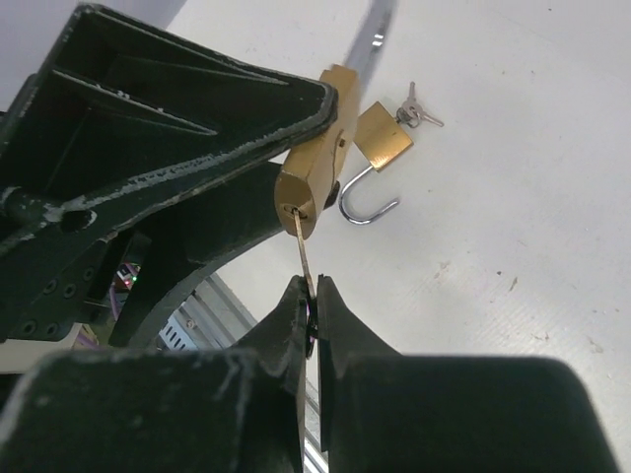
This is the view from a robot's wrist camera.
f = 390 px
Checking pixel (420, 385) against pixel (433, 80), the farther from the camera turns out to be pixel (433, 80).
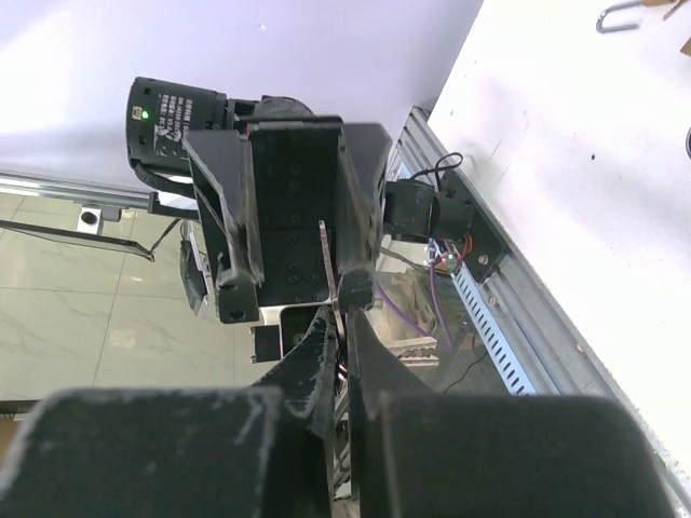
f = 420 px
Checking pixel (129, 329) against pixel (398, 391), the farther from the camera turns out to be pixel (129, 329).
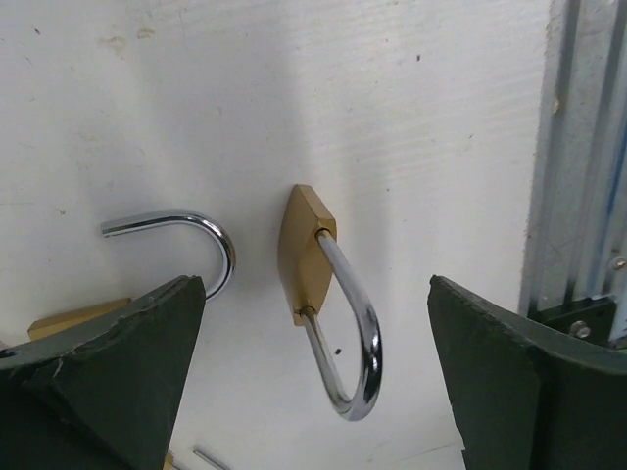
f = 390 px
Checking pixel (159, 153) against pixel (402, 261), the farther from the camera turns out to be pixel (402, 261).
